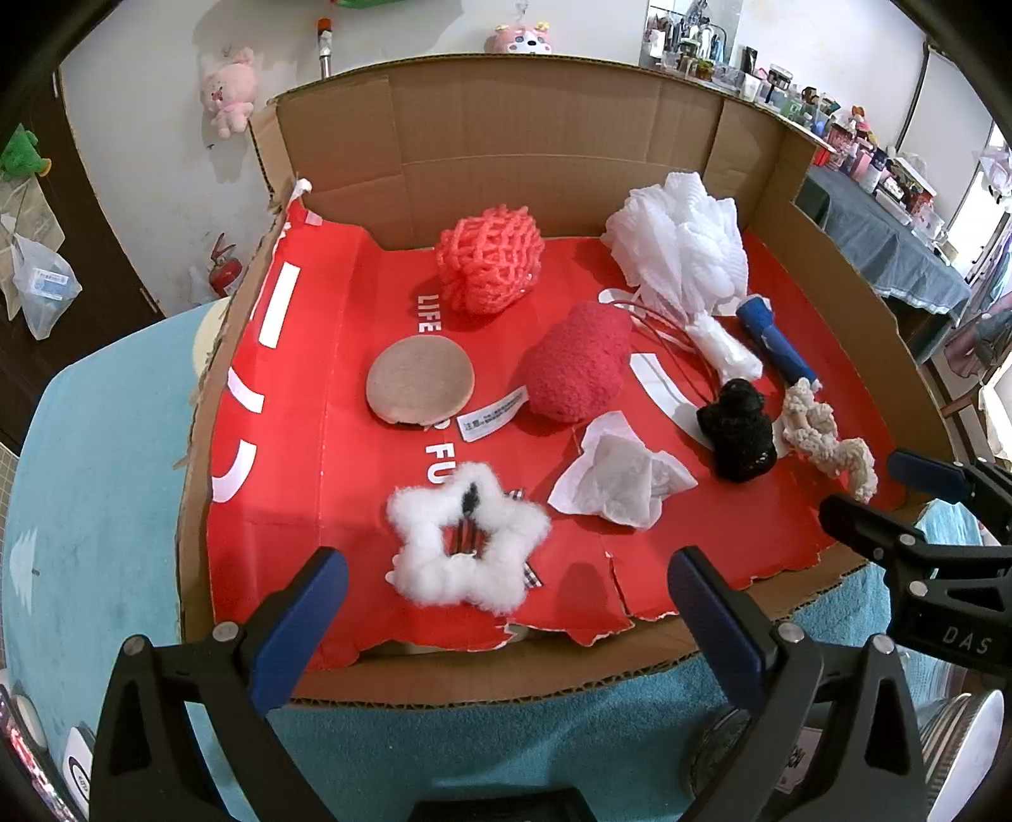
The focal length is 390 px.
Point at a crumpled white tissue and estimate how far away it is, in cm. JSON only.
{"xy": [623, 475], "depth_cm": 14.5}
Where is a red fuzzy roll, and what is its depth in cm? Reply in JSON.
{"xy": [579, 361], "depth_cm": 15.6}
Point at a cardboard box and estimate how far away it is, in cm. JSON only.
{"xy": [570, 159], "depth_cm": 20.1}
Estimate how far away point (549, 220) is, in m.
0.244
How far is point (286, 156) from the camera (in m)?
0.157
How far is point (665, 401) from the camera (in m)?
0.187
